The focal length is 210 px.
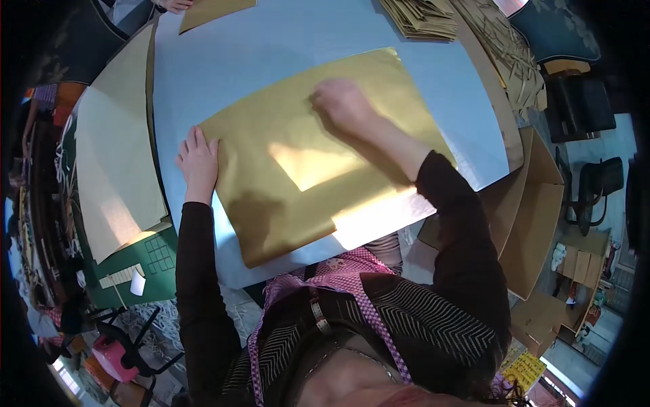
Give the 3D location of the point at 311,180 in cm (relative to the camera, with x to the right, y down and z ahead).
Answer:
(-2.7, -5.1, 40.3)

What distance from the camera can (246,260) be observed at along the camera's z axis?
0.38 meters

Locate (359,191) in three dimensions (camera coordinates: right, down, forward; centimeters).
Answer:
(6.7, -2.9, 40.3)

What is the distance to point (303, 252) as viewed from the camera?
0.42 metres

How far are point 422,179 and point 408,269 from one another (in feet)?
2.85

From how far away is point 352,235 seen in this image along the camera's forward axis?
41.7 centimetres

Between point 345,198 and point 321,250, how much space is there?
0.389 feet

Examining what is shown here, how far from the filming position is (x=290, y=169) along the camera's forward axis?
398mm

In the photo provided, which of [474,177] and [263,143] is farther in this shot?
[474,177]

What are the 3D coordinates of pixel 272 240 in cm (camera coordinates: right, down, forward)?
(-10.1, 6.4, 38.6)

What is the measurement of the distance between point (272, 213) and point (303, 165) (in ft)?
0.36

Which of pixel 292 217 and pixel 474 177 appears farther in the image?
pixel 474 177

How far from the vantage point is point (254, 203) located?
1.300ft

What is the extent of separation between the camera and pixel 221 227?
402mm

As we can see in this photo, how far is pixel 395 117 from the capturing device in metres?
0.38

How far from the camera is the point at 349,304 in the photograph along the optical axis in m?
0.24

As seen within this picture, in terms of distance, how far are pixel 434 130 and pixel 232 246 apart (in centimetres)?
50.7

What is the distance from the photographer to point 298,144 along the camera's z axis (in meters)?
0.39

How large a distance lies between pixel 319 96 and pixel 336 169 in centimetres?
14.6

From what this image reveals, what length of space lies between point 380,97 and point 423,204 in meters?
0.25
